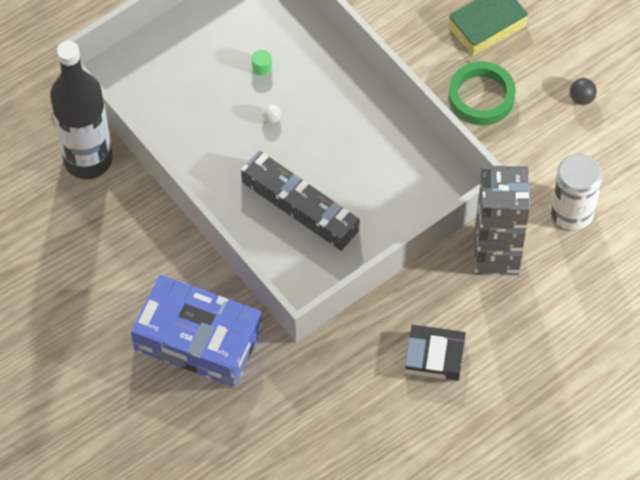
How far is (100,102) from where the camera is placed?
3298 mm

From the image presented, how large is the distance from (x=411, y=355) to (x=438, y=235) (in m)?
0.203

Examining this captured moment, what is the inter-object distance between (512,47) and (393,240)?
15.65 inches

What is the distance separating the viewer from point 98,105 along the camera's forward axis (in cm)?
329.4

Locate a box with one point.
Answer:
(501, 220)

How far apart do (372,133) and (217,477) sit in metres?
0.613

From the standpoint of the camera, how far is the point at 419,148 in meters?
3.465

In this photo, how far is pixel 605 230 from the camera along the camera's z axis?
3398mm

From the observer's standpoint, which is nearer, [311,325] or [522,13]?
[311,325]

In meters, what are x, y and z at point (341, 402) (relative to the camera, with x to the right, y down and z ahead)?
(0.031, 0.235, 3.264)

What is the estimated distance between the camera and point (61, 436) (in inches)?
127.58

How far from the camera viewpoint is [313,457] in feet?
10.575

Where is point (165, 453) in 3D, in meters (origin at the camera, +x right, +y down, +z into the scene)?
(-0.221, 0.305, 3.227)

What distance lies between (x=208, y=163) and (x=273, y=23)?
0.902 feet

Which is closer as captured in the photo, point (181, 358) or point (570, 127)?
point (181, 358)

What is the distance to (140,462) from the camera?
3221 millimetres

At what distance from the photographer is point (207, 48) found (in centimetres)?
355.4
